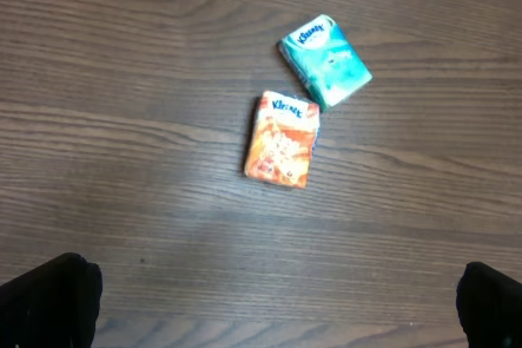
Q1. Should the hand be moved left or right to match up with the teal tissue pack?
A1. right

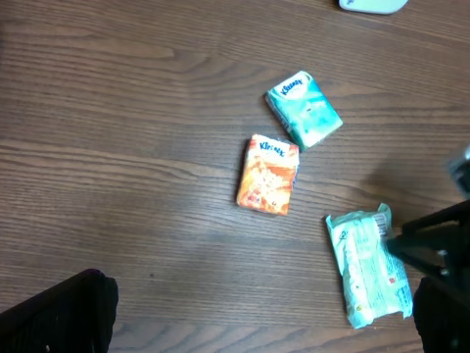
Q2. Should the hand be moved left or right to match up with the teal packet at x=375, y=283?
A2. right

